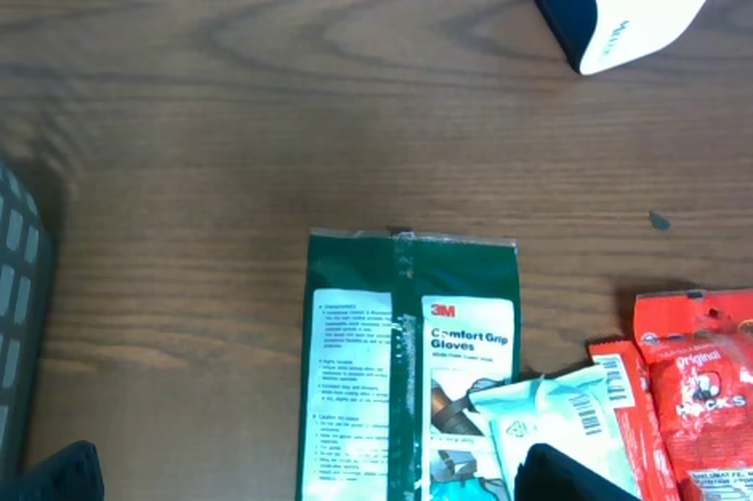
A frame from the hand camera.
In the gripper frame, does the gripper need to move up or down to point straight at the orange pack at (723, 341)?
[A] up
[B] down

[B]

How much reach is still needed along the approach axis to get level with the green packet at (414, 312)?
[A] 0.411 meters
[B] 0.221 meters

[B]

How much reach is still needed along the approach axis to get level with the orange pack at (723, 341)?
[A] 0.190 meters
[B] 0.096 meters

[A]

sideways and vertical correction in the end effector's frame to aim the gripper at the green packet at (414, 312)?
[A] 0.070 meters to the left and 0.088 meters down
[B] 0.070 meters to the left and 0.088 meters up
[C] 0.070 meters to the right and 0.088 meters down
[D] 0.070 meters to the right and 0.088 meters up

[C]

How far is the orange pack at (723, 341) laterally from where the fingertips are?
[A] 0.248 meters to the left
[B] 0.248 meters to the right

[B]

